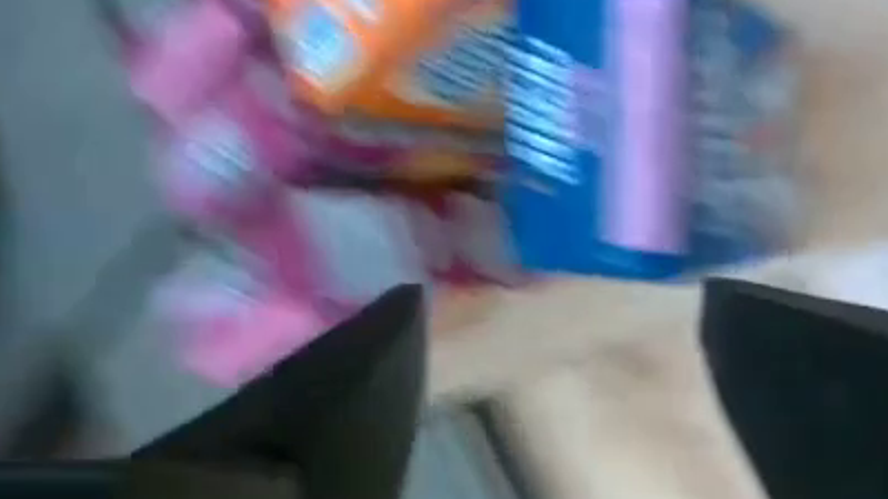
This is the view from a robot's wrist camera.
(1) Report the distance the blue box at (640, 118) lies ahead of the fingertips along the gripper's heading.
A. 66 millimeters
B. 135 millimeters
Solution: A
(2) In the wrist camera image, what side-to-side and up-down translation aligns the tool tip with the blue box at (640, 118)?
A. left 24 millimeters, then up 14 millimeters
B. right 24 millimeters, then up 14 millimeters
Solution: B
